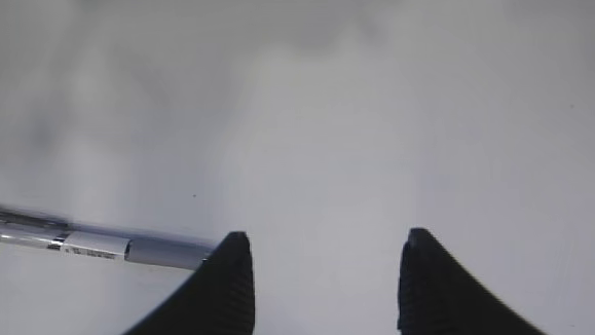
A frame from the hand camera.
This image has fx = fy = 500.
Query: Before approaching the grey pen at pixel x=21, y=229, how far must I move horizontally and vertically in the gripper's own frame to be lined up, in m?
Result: Left by 0.157 m and down by 0.080 m
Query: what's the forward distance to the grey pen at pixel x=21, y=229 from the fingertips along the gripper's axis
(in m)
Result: 0.127 m
